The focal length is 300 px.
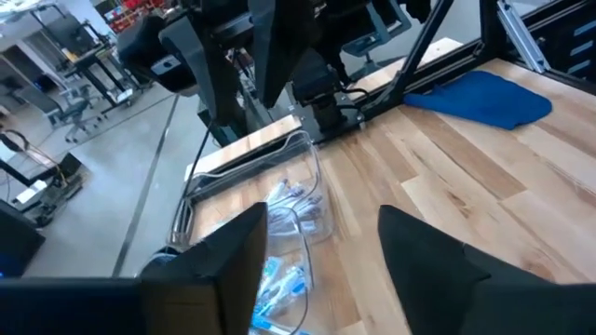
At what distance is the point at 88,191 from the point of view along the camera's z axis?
11.914 ft

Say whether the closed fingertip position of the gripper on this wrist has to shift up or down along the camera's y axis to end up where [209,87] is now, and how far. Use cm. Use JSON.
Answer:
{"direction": "up", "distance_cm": 7.6}

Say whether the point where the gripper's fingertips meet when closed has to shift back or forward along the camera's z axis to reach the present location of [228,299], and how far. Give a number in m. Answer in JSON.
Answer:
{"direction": "back", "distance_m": 0.046}

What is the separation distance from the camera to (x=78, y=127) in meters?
5.123

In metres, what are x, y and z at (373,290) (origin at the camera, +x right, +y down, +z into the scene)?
(0.094, 0.154, 0.383)

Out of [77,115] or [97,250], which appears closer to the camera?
[97,250]

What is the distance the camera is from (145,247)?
2337 mm

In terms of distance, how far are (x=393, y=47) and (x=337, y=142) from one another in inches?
86.34

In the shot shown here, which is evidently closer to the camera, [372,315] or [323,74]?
[372,315]

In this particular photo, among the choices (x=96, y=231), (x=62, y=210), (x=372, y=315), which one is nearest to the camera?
(x=372, y=315)

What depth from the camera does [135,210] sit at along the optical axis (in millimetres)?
2845

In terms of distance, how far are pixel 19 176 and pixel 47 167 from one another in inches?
11.05

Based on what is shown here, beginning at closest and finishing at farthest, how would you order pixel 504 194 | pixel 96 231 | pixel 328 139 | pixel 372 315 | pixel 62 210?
pixel 372 315 → pixel 504 194 → pixel 328 139 → pixel 96 231 → pixel 62 210

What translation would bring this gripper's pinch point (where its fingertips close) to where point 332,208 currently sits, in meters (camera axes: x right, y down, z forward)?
(0.045, 0.046, 0.404)

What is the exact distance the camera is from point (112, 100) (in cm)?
509.7

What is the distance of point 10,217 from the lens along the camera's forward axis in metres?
2.972

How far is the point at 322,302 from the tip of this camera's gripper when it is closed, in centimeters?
33.1

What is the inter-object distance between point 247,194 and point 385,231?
562 millimetres

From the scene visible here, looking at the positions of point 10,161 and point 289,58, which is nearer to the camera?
point 289,58

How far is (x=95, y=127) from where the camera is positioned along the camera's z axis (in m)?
5.191

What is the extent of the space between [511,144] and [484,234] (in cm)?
17.0

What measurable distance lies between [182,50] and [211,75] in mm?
37

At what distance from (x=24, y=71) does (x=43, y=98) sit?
0.415 m

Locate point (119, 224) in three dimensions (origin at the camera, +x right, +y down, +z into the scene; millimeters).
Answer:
(-1676, 503, 2775)

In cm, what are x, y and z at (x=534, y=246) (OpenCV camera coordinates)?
(26.7, 8.6, 34.1)

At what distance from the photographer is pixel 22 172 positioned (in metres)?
3.781

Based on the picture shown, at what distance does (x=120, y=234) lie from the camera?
2630 mm
